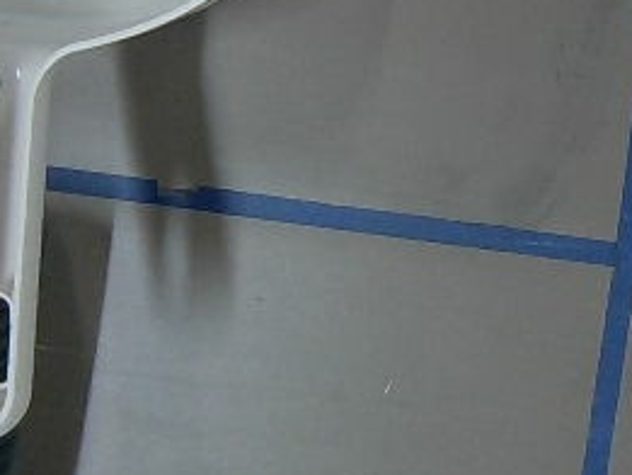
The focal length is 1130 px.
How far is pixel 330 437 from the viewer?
0.466 metres

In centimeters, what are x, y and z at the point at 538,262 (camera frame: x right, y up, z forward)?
(8.7, -1.1, 43.8)

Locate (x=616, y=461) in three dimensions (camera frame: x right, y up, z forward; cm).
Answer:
(11.9, -9.0, 44.5)

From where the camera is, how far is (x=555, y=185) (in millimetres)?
432

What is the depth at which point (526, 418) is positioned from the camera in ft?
1.474

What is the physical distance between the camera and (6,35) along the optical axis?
43.3cm

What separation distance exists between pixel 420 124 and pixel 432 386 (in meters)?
0.104

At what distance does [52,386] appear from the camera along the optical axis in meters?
0.485

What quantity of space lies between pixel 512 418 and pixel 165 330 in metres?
0.143

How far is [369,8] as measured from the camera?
43.6 centimetres

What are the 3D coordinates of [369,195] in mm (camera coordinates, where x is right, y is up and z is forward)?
(21, 17, 447)

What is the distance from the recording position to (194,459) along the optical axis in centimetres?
47.8

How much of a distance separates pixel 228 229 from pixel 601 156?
150 mm

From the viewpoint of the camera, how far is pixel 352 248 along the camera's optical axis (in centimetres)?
45.2

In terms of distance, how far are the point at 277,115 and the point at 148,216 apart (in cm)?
6.6

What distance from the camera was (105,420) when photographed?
1.584ft

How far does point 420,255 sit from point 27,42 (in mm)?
165

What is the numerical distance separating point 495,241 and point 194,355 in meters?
0.129
